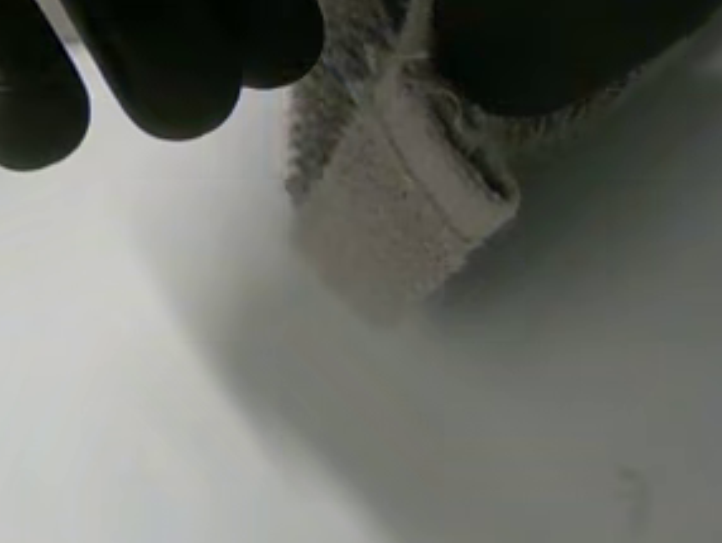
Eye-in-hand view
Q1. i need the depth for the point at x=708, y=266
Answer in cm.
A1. 12.6 cm.

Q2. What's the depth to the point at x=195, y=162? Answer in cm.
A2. 22.7 cm.

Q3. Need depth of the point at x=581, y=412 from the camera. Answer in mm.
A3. 127 mm.

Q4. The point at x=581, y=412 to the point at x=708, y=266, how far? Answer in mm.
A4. 24 mm.

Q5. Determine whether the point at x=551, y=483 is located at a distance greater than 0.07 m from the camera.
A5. Yes.

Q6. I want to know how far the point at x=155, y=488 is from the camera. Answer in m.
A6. 0.173 m.

